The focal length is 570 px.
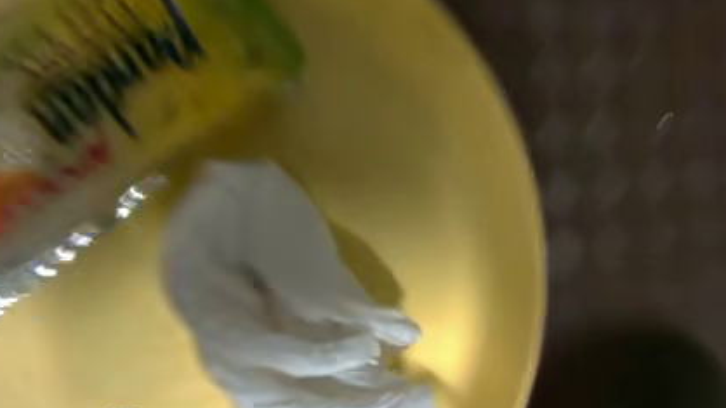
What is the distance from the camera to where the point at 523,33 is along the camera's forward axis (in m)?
0.166

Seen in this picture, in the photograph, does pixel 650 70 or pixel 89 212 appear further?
pixel 650 70

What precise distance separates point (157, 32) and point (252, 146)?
1.32 inches

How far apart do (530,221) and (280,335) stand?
68mm

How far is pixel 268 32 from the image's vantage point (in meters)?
0.137

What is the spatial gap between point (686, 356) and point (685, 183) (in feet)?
0.189

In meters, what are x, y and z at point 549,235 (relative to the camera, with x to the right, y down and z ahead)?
(0.056, 0.010, 0.169)

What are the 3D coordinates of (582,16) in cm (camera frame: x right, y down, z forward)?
(6.5, -5.6, 17.1)

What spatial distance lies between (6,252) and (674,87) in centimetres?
19.1

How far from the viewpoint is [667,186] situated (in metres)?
0.179

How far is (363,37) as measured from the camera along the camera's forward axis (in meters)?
0.140

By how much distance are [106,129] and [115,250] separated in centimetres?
3.0

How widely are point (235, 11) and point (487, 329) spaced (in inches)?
4.03

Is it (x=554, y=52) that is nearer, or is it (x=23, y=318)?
(x=23, y=318)

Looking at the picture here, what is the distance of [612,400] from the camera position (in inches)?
6.89

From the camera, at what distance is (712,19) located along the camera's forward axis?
0.182 m

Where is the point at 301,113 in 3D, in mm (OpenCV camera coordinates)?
(-16, -23, 146)

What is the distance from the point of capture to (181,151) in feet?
0.443

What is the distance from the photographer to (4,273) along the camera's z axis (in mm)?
124

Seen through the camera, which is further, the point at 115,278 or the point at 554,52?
the point at 554,52

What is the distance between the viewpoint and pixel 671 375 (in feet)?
0.592
